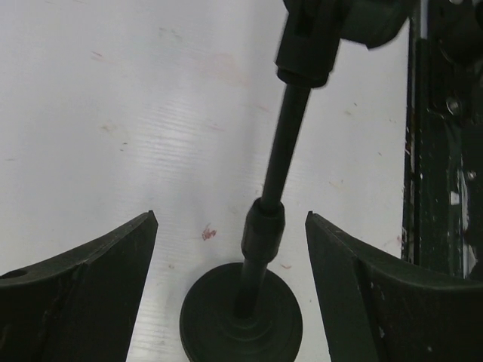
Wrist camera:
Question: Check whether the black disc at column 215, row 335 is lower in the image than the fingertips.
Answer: Yes.

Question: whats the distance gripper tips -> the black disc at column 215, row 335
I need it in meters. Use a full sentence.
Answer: From the fingertips, the distance to the black disc at column 215, row 335 comes to 0.153m.

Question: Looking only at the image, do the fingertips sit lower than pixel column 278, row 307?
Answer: No.

